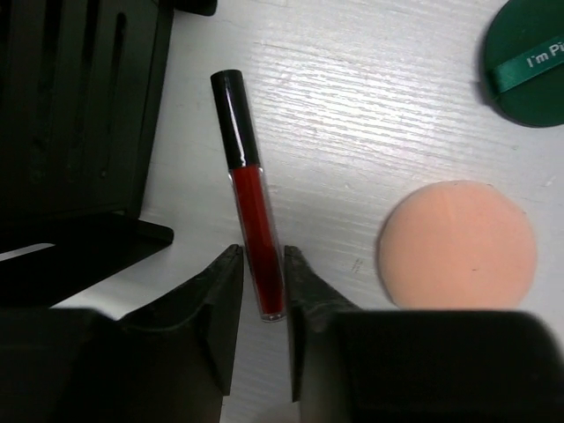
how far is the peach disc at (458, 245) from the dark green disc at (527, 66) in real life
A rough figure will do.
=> About 0.07 m apart.
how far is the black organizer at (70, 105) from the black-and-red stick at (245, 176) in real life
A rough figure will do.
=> About 0.07 m apart.
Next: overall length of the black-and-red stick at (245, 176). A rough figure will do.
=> 0.11 m end to end.
